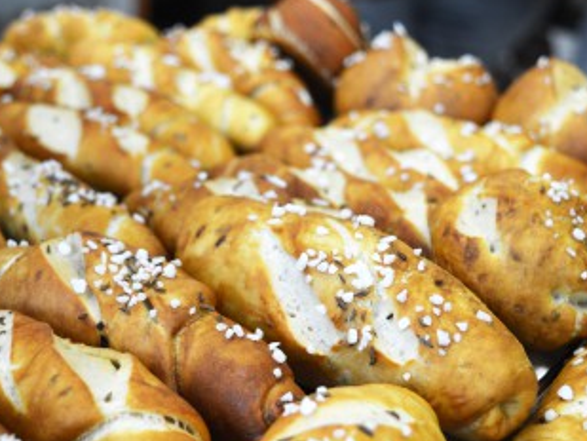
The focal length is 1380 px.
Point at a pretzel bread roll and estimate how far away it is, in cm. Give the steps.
Pixel: (358, 306)
Endpoints: (149, 200), (532, 398)
Size in the image = sqrt((532 - 149)**2 + (398 - 200)**2) = 431 px
Physical size ~ 15.0 cm
Distance = focal length * physical size / size in the image = 1380 * 15.0 / 431 = 48.0 cm
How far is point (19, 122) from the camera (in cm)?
62.1
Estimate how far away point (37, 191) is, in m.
0.56
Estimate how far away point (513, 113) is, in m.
0.65
